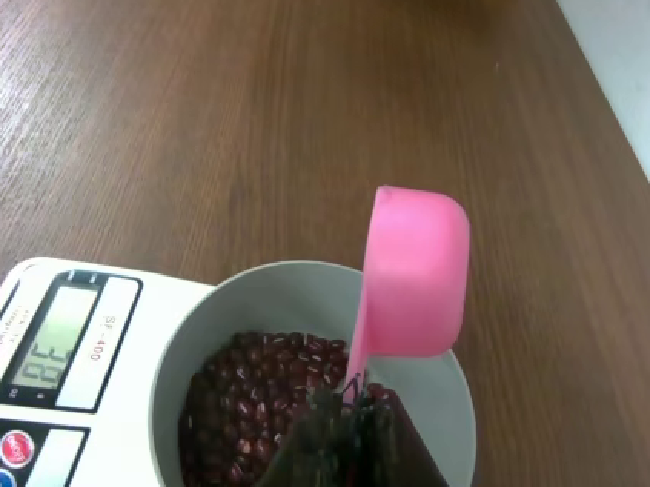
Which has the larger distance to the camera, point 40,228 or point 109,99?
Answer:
point 109,99
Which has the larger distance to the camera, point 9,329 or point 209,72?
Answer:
point 209,72
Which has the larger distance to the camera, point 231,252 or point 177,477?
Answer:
point 231,252
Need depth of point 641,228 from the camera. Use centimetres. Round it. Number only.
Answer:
45
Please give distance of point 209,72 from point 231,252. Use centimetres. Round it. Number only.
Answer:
17
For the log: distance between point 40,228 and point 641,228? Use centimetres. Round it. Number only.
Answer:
49
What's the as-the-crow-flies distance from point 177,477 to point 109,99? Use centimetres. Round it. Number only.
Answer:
27
